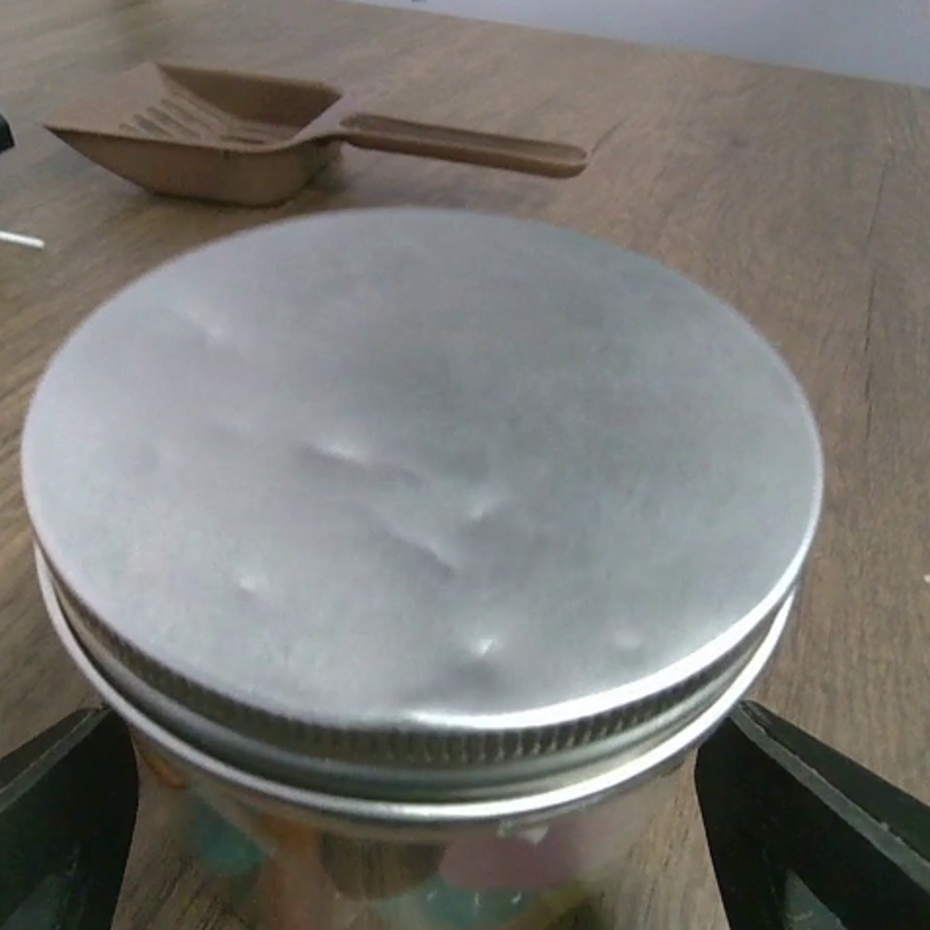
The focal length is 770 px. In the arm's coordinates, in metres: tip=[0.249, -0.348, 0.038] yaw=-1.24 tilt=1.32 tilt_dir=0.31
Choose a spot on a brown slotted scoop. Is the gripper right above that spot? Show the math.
Brown slotted scoop: pixel (180, 112)
Spot straight below the gripper: (416, 752)
Gap right in the picture: about -0.098 m
Gap up in the picture: about 0.298 m
Picture right, in the arm's axes = (cos(yaw), sin(yaw)) = (cos(-1.24), sin(-1.24)) = (0.325, -0.946)
Picture up, in the arm's axes = (-sin(yaw), cos(yaw)) = (0.946, 0.325)
Move = gap right * picture right + gap up * picture up = -0.098 * (0.325, -0.946) + 0.298 * (0.946, 0.325) = (0.250, 0.190) m
New position = tip + move = (0.249, -0.348) + (0.250, 0.190) = (0.499, -0.158) m
Length of the move = sqrt(0.250^2 + 0.190^2) = 0.314 m
Lined up (within 0.02 m)? 0.314 >= 0.02, so no
